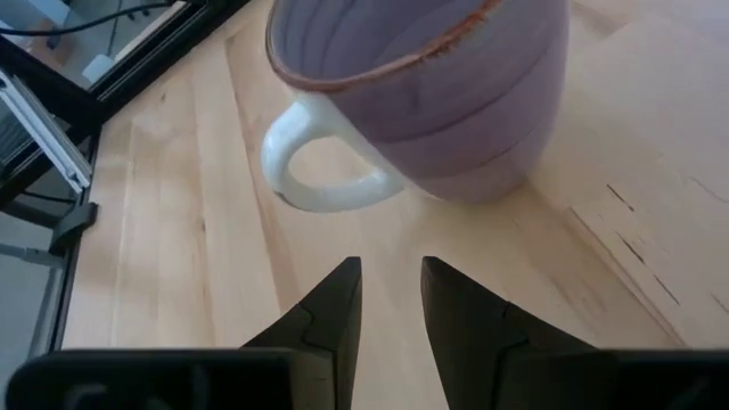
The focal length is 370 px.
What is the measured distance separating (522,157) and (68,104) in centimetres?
50.6

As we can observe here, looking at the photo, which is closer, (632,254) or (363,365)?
(632,254)

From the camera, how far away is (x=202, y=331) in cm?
21.5

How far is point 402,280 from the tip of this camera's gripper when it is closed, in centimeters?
6.5

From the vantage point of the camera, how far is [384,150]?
11.4 centimetres

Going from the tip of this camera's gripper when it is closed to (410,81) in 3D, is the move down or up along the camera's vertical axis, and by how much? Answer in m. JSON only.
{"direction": "up", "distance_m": 0.049}

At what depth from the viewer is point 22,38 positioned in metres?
0.40

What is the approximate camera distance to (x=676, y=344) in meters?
0.12

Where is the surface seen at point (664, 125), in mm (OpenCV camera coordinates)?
(123, -33, 149)

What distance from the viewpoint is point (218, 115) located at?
1.068 feet

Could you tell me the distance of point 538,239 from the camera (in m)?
0.15

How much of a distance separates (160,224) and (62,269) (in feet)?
0.42

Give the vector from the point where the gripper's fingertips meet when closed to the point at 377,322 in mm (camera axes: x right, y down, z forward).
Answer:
(-4, 34, 59)

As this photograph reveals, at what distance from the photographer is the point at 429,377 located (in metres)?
0.15

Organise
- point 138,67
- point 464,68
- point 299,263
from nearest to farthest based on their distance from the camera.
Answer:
point 464,68, point 299,263, point 138,67

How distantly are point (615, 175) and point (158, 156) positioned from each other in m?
0.35

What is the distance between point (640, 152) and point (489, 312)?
0.12 meters

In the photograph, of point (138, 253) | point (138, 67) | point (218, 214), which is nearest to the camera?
point (218, 214)

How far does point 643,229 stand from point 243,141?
25.5 cm

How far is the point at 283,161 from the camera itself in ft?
0.41

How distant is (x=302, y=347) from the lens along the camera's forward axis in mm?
57

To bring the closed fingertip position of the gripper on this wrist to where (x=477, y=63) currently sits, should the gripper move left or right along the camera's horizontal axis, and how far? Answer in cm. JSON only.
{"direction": "right", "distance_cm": 1.8}

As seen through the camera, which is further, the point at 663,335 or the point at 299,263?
the point at 299,263

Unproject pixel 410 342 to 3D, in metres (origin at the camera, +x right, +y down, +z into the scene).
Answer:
(0.021, 0.057, 0.157)

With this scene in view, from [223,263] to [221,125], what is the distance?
13.7 cm

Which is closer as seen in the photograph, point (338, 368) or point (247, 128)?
point (338, 368)

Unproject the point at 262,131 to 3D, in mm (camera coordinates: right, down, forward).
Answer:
(-76, -58, 281)
